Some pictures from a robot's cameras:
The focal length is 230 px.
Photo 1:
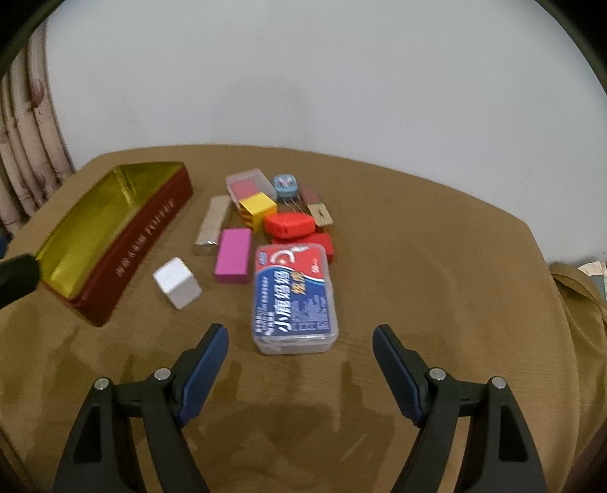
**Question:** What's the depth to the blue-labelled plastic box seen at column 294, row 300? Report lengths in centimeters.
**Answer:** 18.1 cm.

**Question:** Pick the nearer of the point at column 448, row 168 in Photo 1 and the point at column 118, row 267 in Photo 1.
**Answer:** The point at column 118, row 267 in Photo 1.

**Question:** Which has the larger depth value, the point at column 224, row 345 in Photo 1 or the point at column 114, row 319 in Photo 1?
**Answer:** The point at column 114, row 319 in Photo 1.

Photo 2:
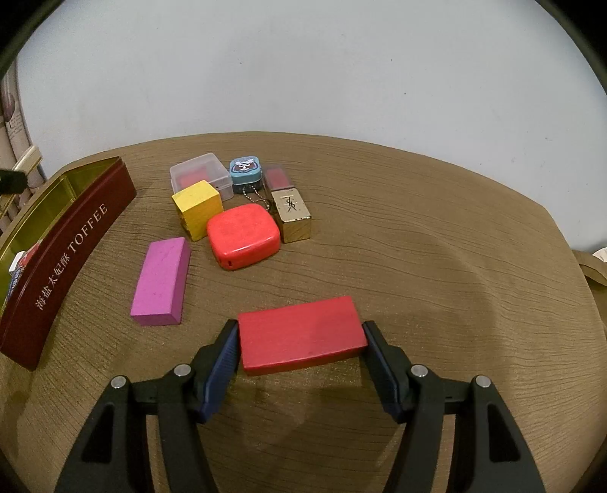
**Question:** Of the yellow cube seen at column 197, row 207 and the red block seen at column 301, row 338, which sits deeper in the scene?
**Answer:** The yellow cube.

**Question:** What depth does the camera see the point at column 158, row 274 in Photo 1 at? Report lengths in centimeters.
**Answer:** 19.1 cm.

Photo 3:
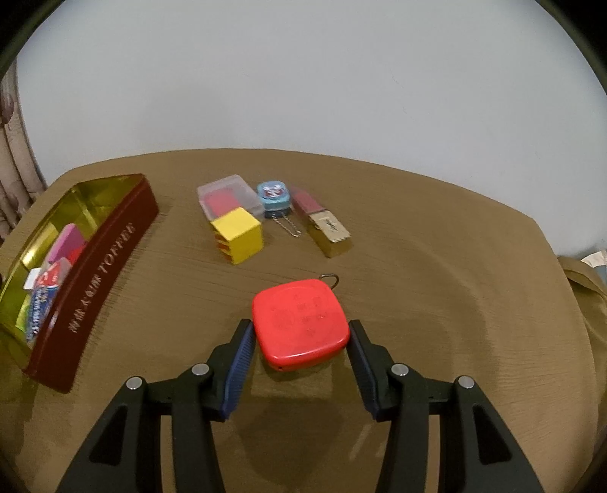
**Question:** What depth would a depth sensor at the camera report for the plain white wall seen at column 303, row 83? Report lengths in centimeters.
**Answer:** 28.2 cm.

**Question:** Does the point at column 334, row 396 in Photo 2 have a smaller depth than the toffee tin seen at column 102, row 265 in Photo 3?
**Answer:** Yep.

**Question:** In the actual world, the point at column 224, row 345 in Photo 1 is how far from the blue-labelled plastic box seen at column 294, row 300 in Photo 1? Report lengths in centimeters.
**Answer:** 8.5 cm.

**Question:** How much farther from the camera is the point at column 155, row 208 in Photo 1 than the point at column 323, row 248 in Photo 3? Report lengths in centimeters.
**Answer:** 3.7 cm.

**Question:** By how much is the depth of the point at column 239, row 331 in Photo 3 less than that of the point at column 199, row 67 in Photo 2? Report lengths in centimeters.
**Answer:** 15.7 cm.

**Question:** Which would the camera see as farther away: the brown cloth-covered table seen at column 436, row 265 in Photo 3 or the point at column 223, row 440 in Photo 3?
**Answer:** The brown cloth-covered table seen at column 436, row 265 in Photo 3.

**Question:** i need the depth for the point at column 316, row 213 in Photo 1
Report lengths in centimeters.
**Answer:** 26.9 cm.

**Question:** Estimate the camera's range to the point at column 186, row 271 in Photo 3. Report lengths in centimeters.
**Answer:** 19.8 cm.

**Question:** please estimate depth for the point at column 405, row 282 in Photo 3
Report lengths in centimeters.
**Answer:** 19.3 cm.

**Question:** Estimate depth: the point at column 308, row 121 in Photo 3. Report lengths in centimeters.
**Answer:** 32.9 cm.

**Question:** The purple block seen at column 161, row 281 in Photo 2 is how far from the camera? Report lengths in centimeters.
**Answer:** 13.4 cm.

